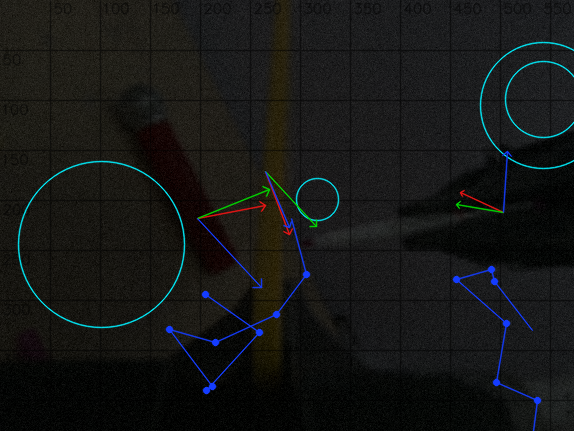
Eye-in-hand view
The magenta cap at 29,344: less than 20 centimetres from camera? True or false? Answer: false
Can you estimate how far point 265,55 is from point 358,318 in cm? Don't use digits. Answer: fifty-three centimetres
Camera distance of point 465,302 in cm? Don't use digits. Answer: seventy centimetres
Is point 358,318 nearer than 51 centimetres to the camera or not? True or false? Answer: false
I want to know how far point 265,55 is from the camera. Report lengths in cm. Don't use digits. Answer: seventy-one centimetres
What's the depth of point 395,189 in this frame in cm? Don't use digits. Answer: sixty-nine centimetres
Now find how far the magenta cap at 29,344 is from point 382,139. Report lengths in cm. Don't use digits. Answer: fifty-eight centimetres
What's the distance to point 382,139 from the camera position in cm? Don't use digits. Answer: sixty-eight centimetres
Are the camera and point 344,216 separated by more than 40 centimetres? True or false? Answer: true
